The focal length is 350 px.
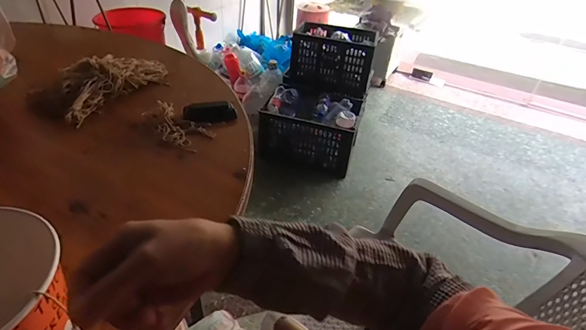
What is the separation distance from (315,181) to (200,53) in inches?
34.65

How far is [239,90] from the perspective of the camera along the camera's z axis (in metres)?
2.066

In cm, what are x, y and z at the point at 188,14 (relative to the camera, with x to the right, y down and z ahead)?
(-48.0, -69.4, 162.9)

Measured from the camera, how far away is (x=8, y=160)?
614 mm

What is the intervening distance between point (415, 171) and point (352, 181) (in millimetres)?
358

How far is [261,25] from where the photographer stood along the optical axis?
277.1 cm

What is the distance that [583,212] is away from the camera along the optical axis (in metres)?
1.725

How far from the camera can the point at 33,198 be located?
1.727ft

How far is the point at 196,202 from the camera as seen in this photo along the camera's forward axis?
54.2 centimetres

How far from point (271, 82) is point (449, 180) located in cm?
109.6

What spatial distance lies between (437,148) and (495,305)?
1.902m

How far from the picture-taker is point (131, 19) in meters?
1.502

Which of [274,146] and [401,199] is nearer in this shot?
[401,199]

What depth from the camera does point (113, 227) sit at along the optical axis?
503mm

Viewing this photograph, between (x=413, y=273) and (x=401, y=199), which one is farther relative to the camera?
(x=401, y=199)

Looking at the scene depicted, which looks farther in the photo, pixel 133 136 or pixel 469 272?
pixel 469 272

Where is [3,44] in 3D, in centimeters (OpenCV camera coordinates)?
(-63.2, -26.4, 77.1)

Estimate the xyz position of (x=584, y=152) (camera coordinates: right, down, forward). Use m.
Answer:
(1.805, -0.077, 2.205)

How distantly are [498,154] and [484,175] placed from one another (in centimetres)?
32.3

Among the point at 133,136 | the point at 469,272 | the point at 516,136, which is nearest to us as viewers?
the point at 133,136

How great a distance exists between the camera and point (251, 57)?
234.5 centimetres

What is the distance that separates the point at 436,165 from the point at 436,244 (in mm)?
569

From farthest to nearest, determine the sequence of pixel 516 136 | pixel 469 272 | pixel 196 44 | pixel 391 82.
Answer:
1. pixel 391 82
2. pixel 516 136
3. pixel 196 44
4. pixel 469 272
